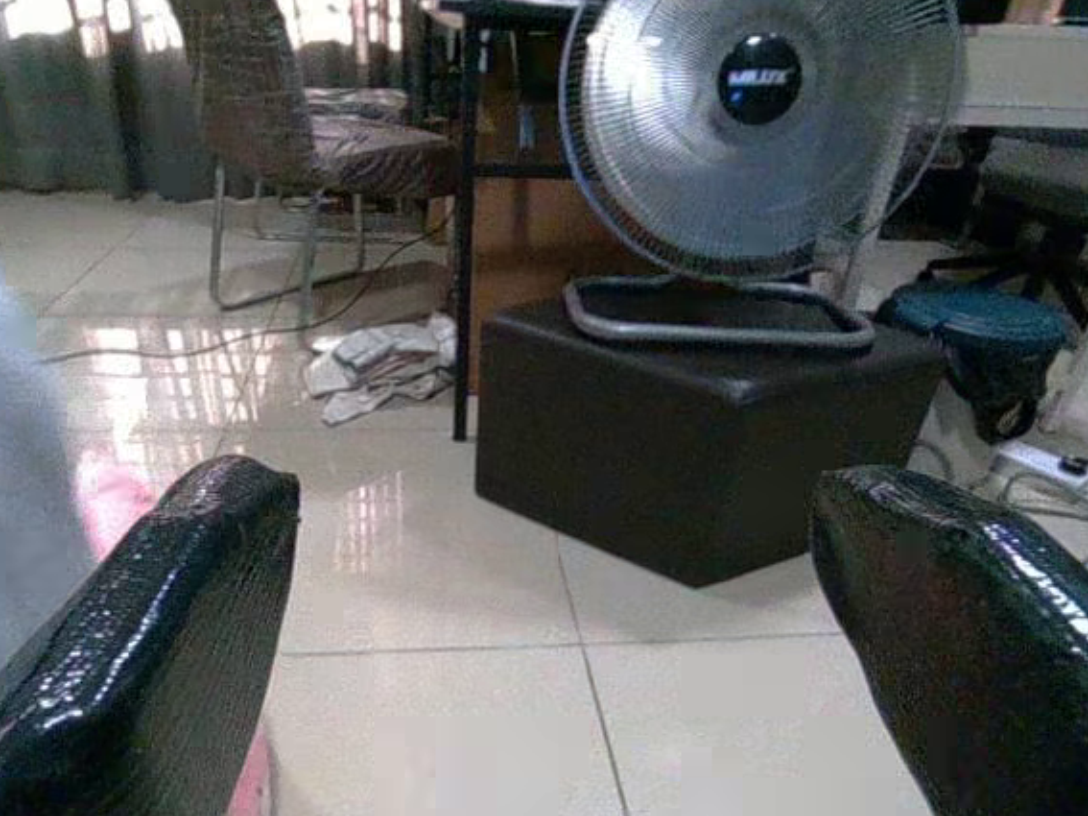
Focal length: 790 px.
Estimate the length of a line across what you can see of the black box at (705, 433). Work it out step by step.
Real size ~ 31.7 cm
Edges: (692, 584), (713, 349)
Apparent size = sqrt((713 - 692)**2 + (584 - 349)**2) = 236 px
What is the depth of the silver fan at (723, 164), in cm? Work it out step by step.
Real size ~ 44.1 cm
Edges: (570, 164), (927, 164)
Apparent size = 927 - 570 = 357 px
Depth = focal length * real size / apparent size = 790 * 44.1 / 357 = 97.6 cm
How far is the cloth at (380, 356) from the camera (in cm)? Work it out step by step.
Real size ~ 14.1 cm
Edges: (373, 329), (393, 398)
Apparent size = sqrt((393 - 373)**2 + (398 - 329)**2) = 72 px
Depth = focal length * real size / apparent size = 790 * 14.1 / 72 = 154.7 cm
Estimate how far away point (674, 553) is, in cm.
105.3
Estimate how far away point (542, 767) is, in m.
0.834
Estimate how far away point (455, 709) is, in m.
0.888
